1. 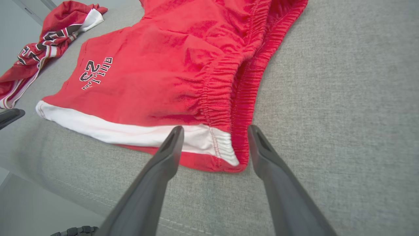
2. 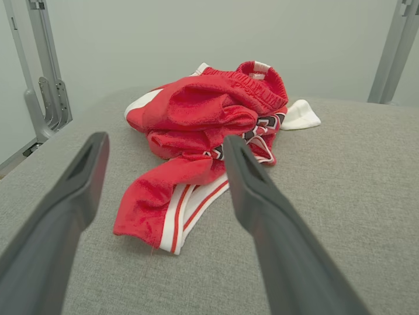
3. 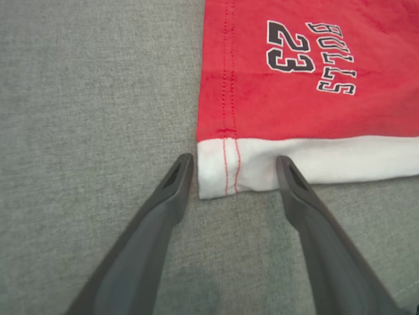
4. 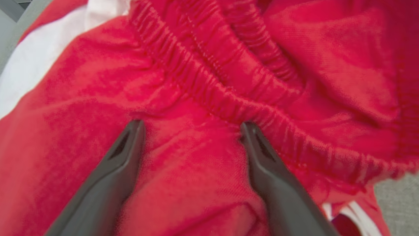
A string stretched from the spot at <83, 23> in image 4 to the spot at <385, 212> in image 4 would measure 16cm.
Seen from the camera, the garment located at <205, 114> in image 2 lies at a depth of 26cm.
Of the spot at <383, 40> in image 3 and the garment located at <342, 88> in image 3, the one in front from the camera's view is the garment located at <342, 88> in image 3.
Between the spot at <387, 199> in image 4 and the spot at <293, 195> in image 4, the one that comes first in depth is the spot at <293, 195> in image 4.
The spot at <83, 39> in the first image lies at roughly 34cm from the camera.
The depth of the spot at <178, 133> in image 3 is 10cm.
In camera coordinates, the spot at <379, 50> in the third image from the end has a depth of 74cm.
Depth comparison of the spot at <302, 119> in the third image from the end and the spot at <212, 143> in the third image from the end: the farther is the spot at <302, 119> in the third image from the end.
